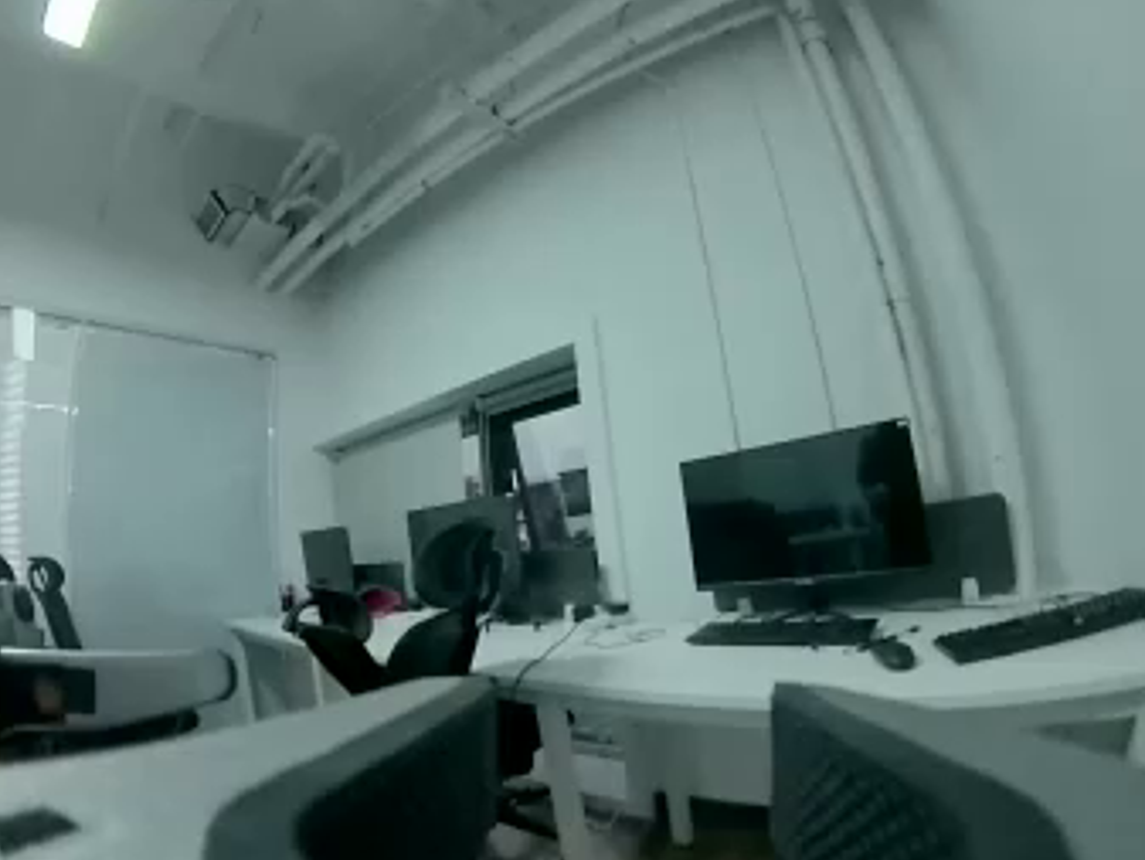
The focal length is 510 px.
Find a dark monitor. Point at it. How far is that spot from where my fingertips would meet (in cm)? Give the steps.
Where the fingertips would meet: pixel (616, 682), depth ≈ 10.7 cm
Dark monitor: pixel (820, 504), depth ≈ 123.1 cm
Ahead = object depth - fingertip depth = 123.1 - 10.7 = 112.4 cm
Right of the fingertips ≈ 43.4 cm
Down from the fingertips ≈ 10.8 cm
Straight-line distance = √(ahead² + right² + down²) = √(112.4² + 43.4² + 10.8²) = 121.0 cm
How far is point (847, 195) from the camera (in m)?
1.393
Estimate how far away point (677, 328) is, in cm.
174.0
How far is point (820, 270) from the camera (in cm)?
150.7
